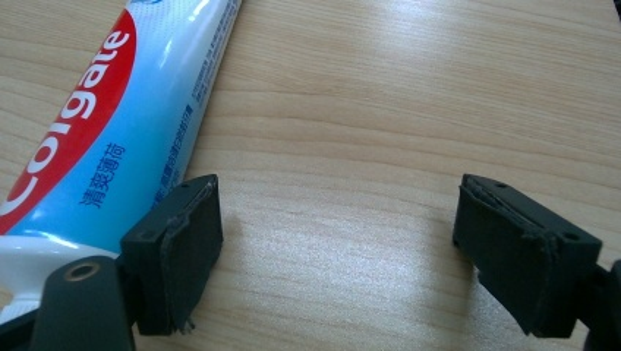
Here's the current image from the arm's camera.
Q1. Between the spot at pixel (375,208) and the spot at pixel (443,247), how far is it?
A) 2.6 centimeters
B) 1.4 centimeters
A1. A

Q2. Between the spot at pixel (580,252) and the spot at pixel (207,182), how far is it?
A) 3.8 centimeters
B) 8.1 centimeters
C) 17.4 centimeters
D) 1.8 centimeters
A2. B

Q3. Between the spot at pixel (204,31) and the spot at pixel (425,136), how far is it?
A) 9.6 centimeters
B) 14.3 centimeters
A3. A

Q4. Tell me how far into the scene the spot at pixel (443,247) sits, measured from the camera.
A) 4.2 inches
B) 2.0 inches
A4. A

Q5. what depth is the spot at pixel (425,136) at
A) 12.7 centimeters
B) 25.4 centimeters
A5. A

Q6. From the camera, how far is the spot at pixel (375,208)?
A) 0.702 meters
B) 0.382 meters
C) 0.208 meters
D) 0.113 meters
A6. D

